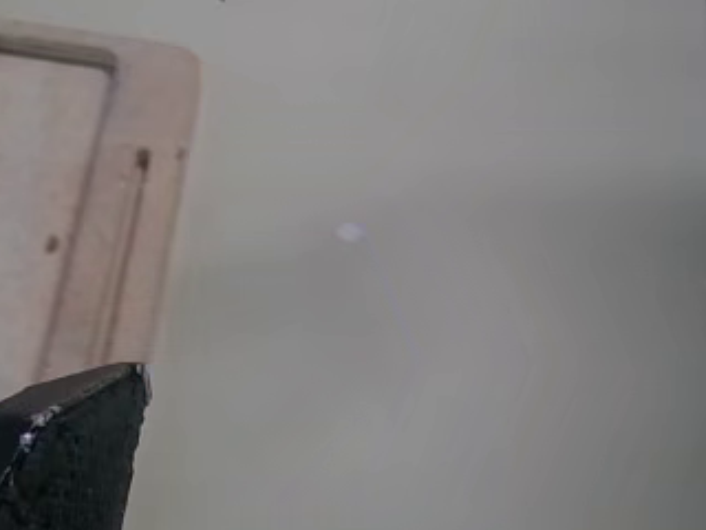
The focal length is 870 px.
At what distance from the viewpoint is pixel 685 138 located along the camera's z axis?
0.730 ft

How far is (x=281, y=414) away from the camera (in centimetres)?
16.3

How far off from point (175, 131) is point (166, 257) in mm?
31

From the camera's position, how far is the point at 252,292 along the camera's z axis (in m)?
0.176

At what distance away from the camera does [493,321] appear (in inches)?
7.18

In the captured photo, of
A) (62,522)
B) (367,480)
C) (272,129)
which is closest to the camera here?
(62,522)

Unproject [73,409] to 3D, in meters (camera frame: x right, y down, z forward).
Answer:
(-0.026, 0.014, 0.081)

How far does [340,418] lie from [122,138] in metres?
0.076

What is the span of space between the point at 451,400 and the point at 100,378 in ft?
0.305

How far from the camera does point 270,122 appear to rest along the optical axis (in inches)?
7.84

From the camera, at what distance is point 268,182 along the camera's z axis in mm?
190

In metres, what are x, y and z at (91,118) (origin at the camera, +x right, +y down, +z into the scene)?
(-0.056, -0.031, 0.189)

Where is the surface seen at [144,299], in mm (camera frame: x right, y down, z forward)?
(-40, 7, 170)

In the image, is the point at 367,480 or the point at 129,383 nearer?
the point at 129,383

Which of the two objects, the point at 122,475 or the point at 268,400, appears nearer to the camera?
the point at 122,475

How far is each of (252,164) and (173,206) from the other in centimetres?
2.1

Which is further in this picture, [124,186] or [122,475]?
[124,186]

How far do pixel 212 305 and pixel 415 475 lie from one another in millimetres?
52

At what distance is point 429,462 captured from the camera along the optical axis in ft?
0.534

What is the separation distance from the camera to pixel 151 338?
0.545 ft

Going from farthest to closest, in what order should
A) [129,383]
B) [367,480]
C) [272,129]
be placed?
[272,129] → [367,480] → [129,383]

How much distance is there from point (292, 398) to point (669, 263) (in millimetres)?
94

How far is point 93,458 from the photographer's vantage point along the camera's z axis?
0.085 metres
